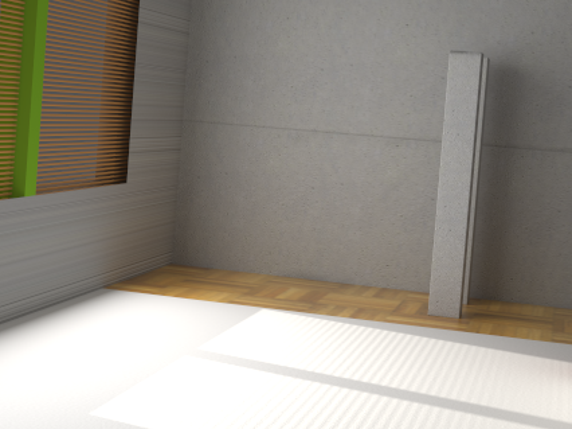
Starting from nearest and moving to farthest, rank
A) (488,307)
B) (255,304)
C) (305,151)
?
(255,304) < (488,307) < (305,151)

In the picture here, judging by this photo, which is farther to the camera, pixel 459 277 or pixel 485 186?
pixel 485 186

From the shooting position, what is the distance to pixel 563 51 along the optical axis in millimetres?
8232

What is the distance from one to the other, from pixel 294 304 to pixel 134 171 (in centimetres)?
144

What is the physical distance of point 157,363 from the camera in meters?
5.68

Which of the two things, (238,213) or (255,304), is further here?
(238,213)

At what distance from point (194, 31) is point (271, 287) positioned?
2041mm

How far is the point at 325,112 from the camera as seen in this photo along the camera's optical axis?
28.4 ft

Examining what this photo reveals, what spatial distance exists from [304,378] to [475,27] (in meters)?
3.67

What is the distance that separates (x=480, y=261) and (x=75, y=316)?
10.3ft

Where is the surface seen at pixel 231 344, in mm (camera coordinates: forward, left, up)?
(6238, 284, -678)

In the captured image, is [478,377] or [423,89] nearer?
[478,377]

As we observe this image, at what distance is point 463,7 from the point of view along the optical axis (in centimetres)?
837

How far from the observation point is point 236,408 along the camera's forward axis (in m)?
4.99

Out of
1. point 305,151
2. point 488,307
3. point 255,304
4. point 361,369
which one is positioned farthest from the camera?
point 305,151

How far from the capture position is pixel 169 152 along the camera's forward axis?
870 centimetres

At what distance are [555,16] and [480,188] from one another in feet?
4.29

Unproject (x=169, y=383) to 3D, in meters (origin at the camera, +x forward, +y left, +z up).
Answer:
(5.31, 0.52, -0.75)

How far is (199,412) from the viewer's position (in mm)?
4879

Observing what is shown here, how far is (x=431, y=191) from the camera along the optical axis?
27.9 feet

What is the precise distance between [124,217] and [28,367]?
2.61 m

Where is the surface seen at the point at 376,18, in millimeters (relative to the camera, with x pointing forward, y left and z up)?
(8514, -654, 1416)

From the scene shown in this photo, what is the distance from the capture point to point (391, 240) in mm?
8612
